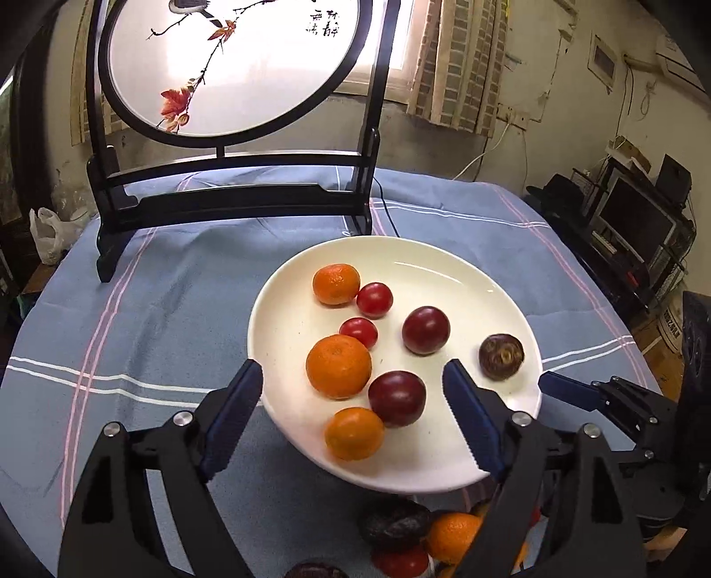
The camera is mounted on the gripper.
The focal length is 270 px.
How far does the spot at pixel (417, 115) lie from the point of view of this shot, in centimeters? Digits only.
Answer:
76.7
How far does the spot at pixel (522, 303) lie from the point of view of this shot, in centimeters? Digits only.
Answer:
30.2
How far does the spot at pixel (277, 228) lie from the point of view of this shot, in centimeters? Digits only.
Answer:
34.8
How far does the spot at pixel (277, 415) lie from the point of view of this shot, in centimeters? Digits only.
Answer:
14.7
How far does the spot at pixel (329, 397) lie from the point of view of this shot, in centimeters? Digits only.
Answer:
17.8
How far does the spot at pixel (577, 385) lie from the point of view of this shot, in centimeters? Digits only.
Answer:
13.7
